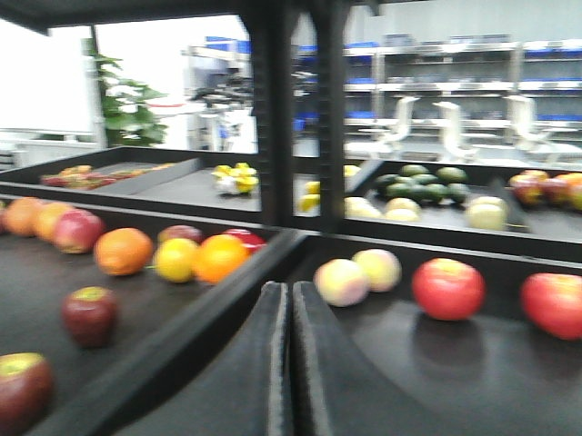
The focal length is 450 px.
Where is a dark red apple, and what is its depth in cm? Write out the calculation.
Position in the image: (180, 231)
Edge pixels: (158, 233), (203, 234)
Apparent span = √((203 − 158)² + (234 − 233)²) = 45 px
Real span ≈ 9.1 cm
Distance from the camera = focal length × real span ÷ apparent span = 450 × 9.1 ÷ 45 = 91.0 cm
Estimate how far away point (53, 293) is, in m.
0.815
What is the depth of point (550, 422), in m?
0.497
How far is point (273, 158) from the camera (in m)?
0.923
